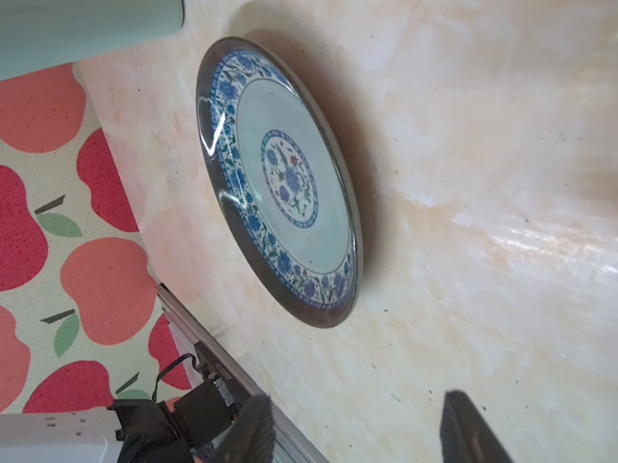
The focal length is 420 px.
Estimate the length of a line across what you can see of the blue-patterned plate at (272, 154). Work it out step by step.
Real size: about 14.6 cm
Opposite edges: (232, 37), (329, 326)
Apparent size = sqrt((329 - 232)^2 + (326 - 37)^2) = 305 px
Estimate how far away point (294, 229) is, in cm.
24.7
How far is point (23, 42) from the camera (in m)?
0.22
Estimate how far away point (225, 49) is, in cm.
20.9
